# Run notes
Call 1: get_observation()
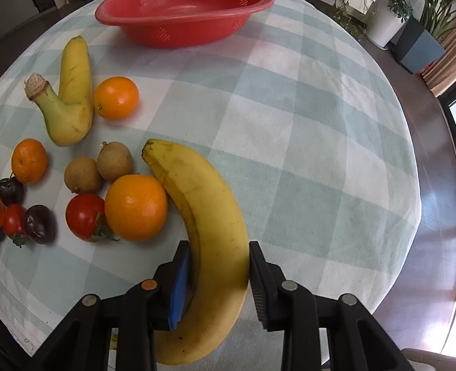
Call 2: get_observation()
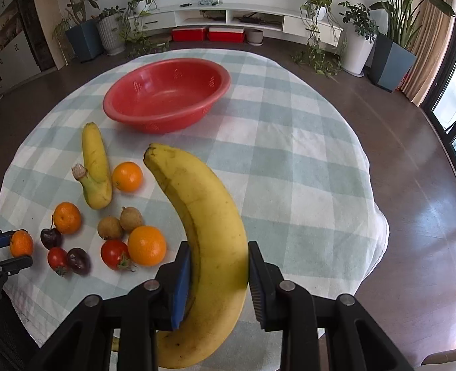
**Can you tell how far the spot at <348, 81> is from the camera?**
137.8 centimetres or so.

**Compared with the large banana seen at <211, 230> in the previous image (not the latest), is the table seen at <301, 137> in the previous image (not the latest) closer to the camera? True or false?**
False

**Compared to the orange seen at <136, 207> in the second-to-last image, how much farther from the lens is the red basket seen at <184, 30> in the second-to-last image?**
About 3.9 centimetres.

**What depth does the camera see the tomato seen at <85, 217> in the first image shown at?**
Roughly 9.4 centimetres from the viewpoint.

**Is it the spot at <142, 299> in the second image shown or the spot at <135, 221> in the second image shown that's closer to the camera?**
The spot at <142, 299> in the second image shown, it seems.

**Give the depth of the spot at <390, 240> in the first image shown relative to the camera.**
Close to 13.3 centimetres.

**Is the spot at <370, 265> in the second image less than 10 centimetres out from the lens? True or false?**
False

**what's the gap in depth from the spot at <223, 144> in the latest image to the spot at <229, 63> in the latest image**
The spot at <229, 63> in the latest image is 14.0 centimetres farther back.

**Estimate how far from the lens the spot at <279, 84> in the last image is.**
The camera is 35.6 centimetres from the spot at <279, 84> in the last image.

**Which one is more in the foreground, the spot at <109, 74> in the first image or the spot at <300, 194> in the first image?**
I'd say the spot at <300, 194> in the first image.

